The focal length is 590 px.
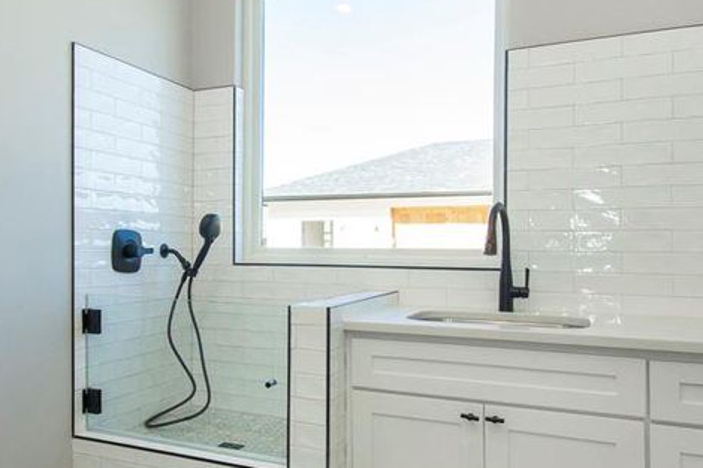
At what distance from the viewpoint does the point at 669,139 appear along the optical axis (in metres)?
2.11

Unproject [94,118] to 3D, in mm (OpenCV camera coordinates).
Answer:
(-976, -423, 2271)

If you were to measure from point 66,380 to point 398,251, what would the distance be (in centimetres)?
140

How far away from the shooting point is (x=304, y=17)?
2871 mm

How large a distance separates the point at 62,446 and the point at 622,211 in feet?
7.13

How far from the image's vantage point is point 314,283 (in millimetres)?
2543

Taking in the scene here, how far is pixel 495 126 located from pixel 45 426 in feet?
6.63

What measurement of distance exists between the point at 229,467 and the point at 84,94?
145 centimetres

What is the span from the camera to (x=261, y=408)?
2254mm

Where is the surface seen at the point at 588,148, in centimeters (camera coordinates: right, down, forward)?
(84, -29, 220)

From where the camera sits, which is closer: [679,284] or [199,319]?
[679,284]

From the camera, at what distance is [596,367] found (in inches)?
61.0

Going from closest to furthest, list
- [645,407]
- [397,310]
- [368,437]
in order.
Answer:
[645,407], [368,437], [397,310]

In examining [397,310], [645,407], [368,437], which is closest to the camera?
[645,407]

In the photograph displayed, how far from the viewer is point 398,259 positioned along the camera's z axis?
8.19 ft

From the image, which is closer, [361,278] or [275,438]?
[275,438]

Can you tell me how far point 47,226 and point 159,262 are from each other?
1.98 feet

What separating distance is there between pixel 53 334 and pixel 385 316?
117cm

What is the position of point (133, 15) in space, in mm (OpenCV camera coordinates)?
(-904, -883, 2537)

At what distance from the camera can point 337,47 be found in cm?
279

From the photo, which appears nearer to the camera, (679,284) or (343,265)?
(679,284)

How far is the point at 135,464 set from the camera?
196 cm

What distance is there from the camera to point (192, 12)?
9.59 ft
